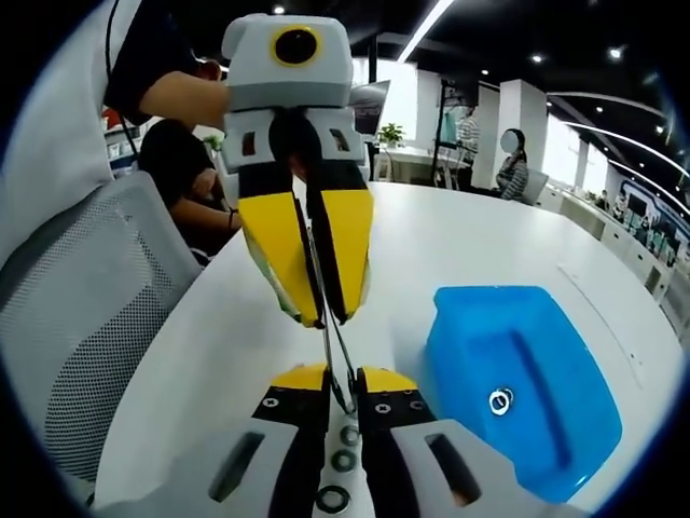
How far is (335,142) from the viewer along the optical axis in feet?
0.345

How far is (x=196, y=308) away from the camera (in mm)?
191

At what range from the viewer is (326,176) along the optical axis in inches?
3.51

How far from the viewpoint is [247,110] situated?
0.106m

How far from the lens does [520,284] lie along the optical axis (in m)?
0.241

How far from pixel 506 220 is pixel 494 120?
14.938 feet

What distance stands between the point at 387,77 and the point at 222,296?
4.615 metres

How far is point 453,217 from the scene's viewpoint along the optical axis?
435mm

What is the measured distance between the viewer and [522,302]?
155 mm

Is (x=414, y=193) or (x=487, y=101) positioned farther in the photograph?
(x=487, y=101)

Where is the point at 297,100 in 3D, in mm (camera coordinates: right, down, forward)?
(-30, -98, 109)

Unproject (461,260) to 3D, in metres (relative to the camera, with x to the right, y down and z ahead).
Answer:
(0.161, -0.005, 0.288)

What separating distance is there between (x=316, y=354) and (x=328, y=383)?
0.245ft

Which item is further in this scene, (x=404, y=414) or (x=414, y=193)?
(x=414, y=193)

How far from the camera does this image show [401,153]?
1.914 meters

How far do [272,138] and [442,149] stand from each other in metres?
2.214

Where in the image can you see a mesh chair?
(76, 324)

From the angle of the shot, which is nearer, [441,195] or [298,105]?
[298,105]
